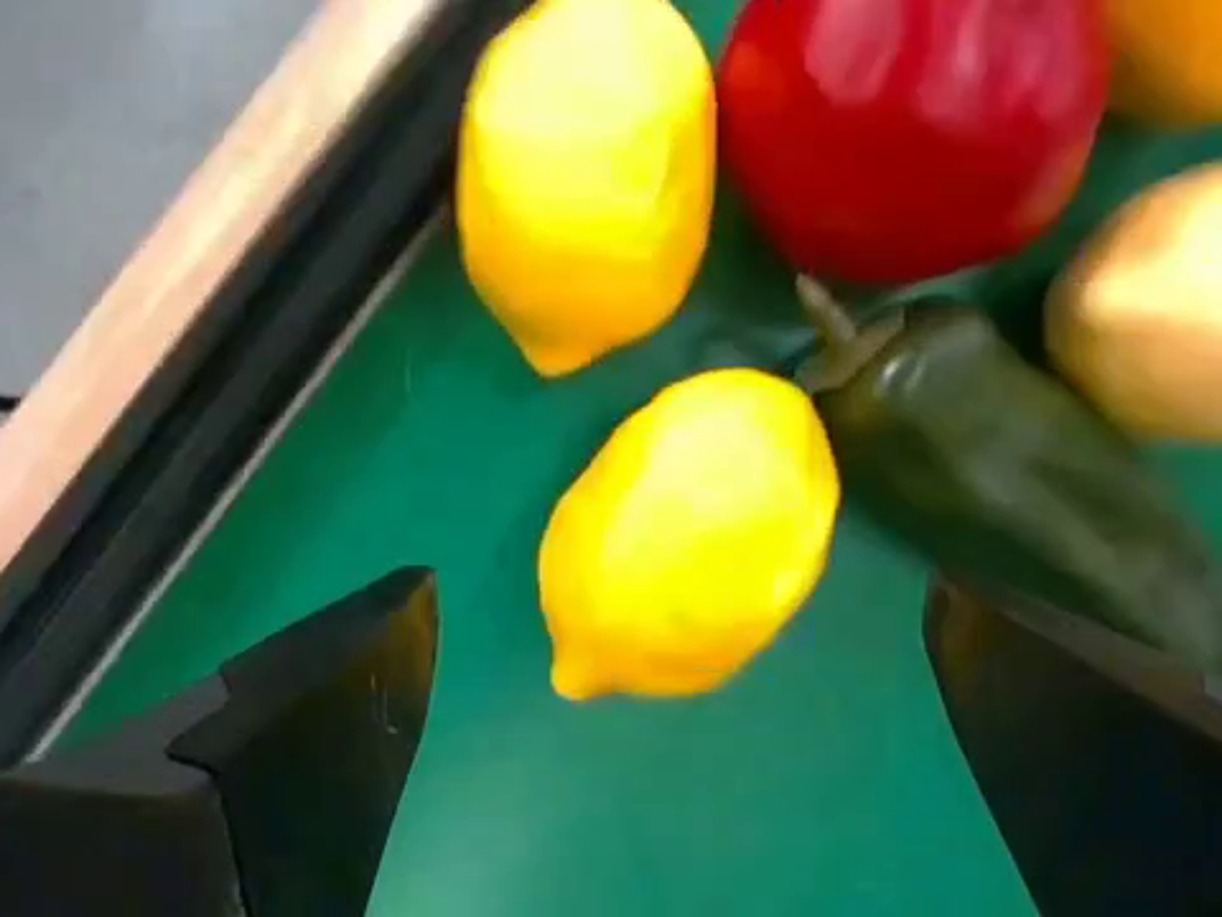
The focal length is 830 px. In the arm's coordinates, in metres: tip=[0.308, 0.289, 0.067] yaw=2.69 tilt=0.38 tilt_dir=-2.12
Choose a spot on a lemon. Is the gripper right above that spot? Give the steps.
Lemon: pixel (686, 531)
Going straight down, the gripper lands at: (671, 584)
Offset right in the image ~ 0.003 m
Offset up in the image ~ 0.009 m
Image right, in the arm's axes = (cos(yaw), sin(yaw)) = (cos(2.69), sin(2.69)) = (-0.900, 0.436)
Image up, in the arm's axes = (-sin(yaw), cos(yaw)) = (-0.436, -0.900)
Move = offset right * image right + offset up * image up = 0.003 * (-0.900, 0.436) + 0.009 * (-0.436, -0.900) = (-0.007, -0.007) m
Target = tip + move = (0.308, 0.289) + (-0.007, -0.007) = (0.301, 0.282) m
Length of the move = sqrt((-0.007)**2 + (-0.007)**2) = 0.010 m
Lined up (within 0.02 m)? 0.010 < 0.02, so yes
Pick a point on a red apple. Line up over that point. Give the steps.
Red apple: pixel (915, 115)
Going straight down, the gripper lands at: (671, 584)
Offset right in the image ~ 0.039 m
Offset up in the image ~ 0.076 m
Image right, in the arm's axes = (cos(yaw), sin(yaw)) = (cos(2.69), sin(2.69)) = (-0.900, 0.436)
Image up, in the arm's axes = (-sin(yaw), cos(yaw)) = (-0.436, -0.900)
Move = offset right * image right + offset up * image up = 0.039 * (-0.900, 0.436) + 0.076 * (-0.436, -0.900) = (-0.068, -0.051) m
Target = tip + move = (0.308, 0.289) + (-0.068, -0.051) = (0.240, 0.238) m
Length of the move = sqrt((-0.068)**2 + (-0.051)**2) = 0.085 m
Already lined up (within 0.02 m)? 0.085 >= 0.02, so no
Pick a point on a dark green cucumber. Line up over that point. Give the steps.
Dark green cucumber: pixel (1019, 472)
Going straight down, the gripper lands at: (671, 584)
Offset right in the image ~ 0.068 m
Offset up in the image ~ 0.020 m
Image right, in the arm's axes = (cos(yaw), sin(yaw)) = (cos(2.69), sin(2.69)) = (-0.900, 0.436)
Image up, in the arm's axes = (-sin(yaw), cos(yaw)) = (-0.436, -0.900)
Move = offset right * image right + offset up * image up = 0.068 * (-0.900, 0.436) + 0.020 * (-0.436, -0.900) = (-0.070, 0.012) m
Target = tip + move = (0.308, 0.289) + (-0.070, 0.012) = (0.238, 0.301) m
Length of the move = sqrt((-0.070)**2 + 0.012**2) = 0.071 m
Already lined up (within 0.02 m)? 0.071 >= 0.02, so no
